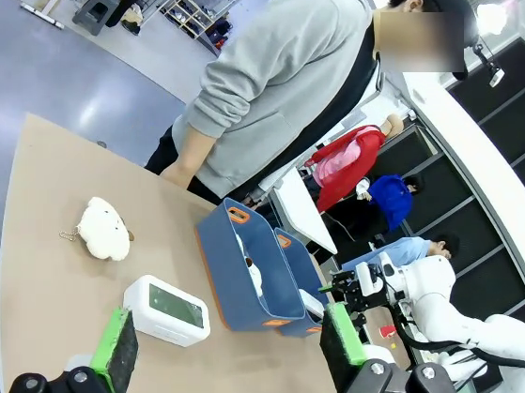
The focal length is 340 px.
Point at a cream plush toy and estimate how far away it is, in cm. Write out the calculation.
Pixel: (102, 230)
Opposite edges: (86, 209), (123, 258)
Apparent size = √((123 − 86)² + (258 − 209)²) = 61 px
Actual size ≈ 9.0 cm
Depth = focal length × actual size ÷ apparent size = 340 × 9.0 ÷ 61 = 50.2 cm
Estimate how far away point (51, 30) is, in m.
2.088
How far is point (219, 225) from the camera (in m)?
0.697
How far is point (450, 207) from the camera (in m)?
3.440
